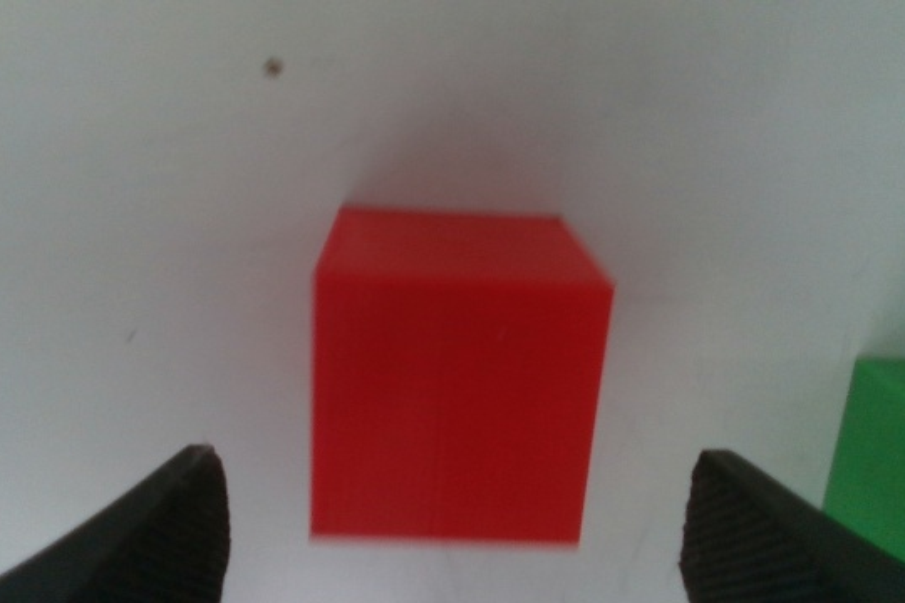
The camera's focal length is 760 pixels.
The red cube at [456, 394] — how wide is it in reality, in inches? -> Something like 2.0 in.
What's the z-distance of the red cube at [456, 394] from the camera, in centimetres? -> The depth is 13.4 cm.
